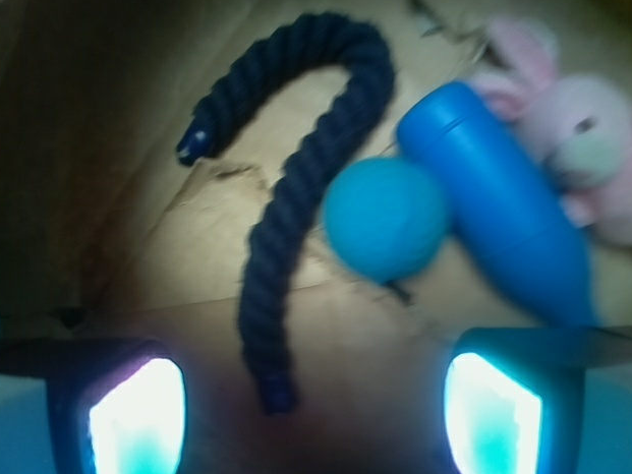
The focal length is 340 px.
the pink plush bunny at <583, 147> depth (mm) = 103
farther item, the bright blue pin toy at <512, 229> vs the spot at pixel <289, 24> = spot at pixel <289, 24>
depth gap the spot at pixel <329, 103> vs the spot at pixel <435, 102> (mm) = 27
